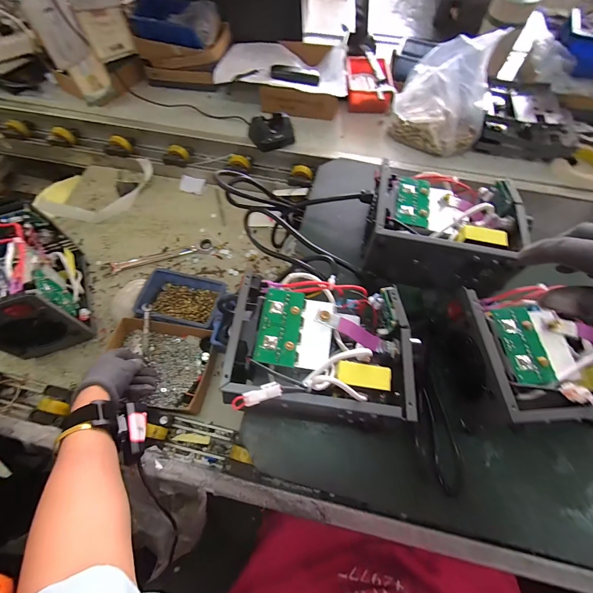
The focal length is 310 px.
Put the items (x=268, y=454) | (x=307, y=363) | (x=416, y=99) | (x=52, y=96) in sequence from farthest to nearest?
(x=52, y=96) → (x=416, y=99) → (x=268, y=454) → (x=307, y=363)

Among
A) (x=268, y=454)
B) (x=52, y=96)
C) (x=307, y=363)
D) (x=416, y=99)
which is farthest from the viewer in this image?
(x=52, y=96)

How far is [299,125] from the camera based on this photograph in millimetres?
704

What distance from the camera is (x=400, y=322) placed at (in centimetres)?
36.0

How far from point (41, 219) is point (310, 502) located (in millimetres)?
620

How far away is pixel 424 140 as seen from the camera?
63.8 cm

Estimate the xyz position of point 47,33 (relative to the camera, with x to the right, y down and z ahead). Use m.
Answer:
(-0.439, -0.464, 0.540)

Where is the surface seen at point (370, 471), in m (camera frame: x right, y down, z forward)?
(0.093, 0.221, 0.386)

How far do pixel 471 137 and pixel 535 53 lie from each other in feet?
1.179

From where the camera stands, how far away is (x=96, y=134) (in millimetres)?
752

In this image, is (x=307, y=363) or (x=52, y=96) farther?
(x=52, y=96)

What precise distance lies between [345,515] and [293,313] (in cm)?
25.5

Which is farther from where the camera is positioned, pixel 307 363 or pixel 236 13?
pixel 236 13

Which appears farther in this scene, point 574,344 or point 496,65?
point 496,65

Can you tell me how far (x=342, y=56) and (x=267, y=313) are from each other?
28.30 inches

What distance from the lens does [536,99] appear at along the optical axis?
64.6 cm

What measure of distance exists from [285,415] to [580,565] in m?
0.379

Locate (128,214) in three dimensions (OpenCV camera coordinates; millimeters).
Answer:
(-382, -187, 694)

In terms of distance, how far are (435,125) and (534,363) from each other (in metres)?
0.504

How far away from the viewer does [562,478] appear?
38.9 centimetres

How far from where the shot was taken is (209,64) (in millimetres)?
710

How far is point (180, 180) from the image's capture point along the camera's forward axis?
71.2cm

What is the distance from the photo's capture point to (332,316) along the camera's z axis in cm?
37.5
